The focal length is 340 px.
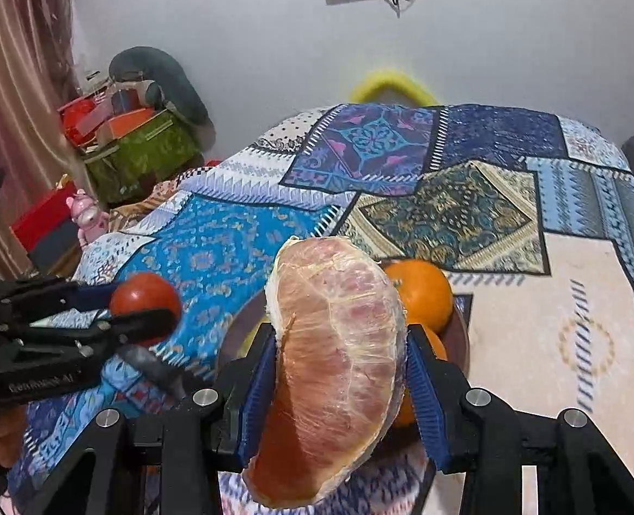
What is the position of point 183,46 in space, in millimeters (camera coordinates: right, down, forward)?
(-650, -993, 1281)

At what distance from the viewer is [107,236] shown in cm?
44.4

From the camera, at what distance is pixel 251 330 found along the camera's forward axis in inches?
11.08

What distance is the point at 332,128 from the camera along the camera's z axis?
54.1cm

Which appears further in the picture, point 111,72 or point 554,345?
point 111,72

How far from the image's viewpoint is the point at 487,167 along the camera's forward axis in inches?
14.97

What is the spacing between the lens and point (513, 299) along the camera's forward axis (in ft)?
0.826

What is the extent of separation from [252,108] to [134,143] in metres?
0.559

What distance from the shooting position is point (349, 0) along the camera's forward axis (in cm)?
97.3

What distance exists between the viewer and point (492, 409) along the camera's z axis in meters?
0.069

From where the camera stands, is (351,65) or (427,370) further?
(351,65)

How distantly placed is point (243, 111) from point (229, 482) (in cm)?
152.5

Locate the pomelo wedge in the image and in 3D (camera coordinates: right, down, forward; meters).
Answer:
[337, 371], at (0.006, 0.035, 0.100)

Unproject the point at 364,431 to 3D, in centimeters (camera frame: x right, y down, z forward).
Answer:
(1.4, 5.4, 9.5)

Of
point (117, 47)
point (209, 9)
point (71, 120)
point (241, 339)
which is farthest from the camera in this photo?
point (117, 47)

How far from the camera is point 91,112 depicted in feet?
3.954

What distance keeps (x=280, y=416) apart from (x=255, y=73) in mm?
1487

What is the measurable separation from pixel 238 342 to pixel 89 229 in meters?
0.850
